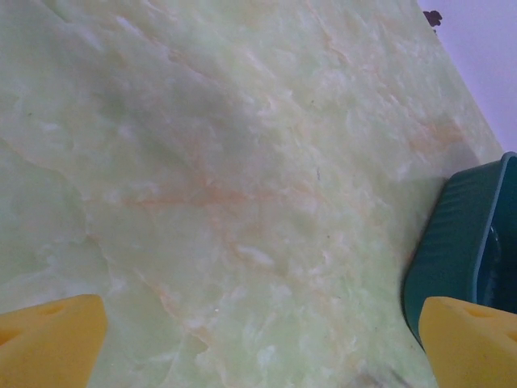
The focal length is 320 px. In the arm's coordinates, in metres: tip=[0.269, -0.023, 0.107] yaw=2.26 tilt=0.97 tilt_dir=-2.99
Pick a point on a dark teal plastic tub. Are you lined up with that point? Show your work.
Dark teal plastic tub: pixel (465, 256)
Going straight down, the gripper lands at: (158, 287)
Error right in the image ≈ 0.226 m
Error up in the image ≈ 0.025 m
Image right, in the arm's axes = (cos(yaw), sin(yaw)) = (cos(2.26), sin(2.26)) = (-0.636, 0.772)
Image up, in the arm's axes = (-sin(yaw), cos(yaw)) = (-0.772, -0.636)
Move = error right × image right + error up × image up = 0.226 × (-0.636, 0.772) + 0.025 × (-0.772, -0.636) = (-0.163, 0.159) m
Target = tip + move = (0.269, -0.023) + (-0.163, 0.159) = (0.106, 0.136) m
Distance to move = √((-0.163)² + 0.159²) = 0.228 m
Lined up (within 0.02 m)? 0.228 ≥ 0.02, so no
